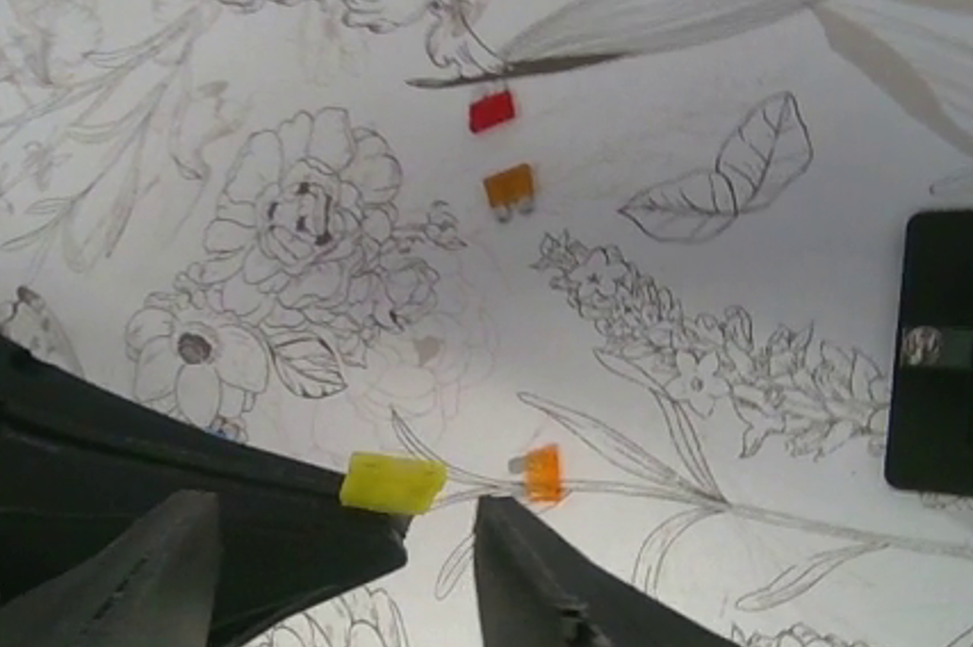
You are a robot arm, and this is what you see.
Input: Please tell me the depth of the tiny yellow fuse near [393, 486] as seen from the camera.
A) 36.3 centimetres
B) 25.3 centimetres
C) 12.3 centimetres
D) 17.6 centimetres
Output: D
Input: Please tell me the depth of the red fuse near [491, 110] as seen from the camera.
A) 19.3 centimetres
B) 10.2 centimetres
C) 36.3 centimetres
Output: C
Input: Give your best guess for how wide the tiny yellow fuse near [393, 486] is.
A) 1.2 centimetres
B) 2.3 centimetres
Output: A
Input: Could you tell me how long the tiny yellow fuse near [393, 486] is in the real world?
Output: 1.9 centimetres
